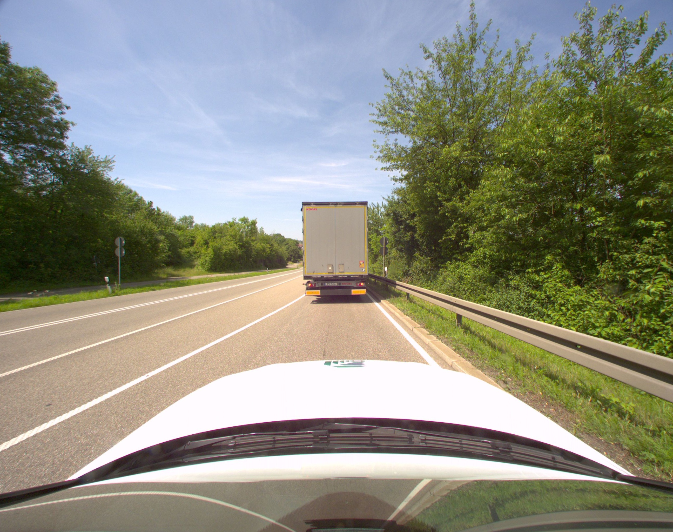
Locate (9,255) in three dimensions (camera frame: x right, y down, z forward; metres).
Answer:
(-21.08, -0.55, 15.99)

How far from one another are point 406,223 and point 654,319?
12.6 m

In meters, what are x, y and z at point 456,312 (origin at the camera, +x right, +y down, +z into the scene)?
(2.36, 0.97, 5.14)

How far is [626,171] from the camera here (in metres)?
4.95

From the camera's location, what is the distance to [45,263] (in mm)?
17712

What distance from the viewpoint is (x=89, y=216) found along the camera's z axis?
1863 cm

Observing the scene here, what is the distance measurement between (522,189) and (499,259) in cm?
257

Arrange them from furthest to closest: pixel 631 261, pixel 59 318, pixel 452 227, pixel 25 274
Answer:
pixel 25 274 → pixel 452 227 → pixel 59 318 → pixel 631 261

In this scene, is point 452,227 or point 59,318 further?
point 452,227

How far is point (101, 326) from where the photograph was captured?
6.52 meters

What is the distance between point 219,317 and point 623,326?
9.01 m

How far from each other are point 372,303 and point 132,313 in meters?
8.22

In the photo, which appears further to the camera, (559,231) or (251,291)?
(251,291)

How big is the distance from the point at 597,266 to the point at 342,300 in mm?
7767

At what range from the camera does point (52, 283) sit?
17782 mm

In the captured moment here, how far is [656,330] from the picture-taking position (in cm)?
383

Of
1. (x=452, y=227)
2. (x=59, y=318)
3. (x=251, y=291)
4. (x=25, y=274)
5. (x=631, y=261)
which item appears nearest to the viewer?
(x=631, y=261)

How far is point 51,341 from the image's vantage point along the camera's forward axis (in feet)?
17.0

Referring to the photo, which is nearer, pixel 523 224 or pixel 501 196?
pixel 523 224

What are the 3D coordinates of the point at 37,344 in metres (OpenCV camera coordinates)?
(-6.19, 1.60, 5.13)

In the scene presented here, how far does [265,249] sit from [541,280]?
75.9 metres

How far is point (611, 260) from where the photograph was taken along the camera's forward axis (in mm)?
4783

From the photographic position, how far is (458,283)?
10003 mm
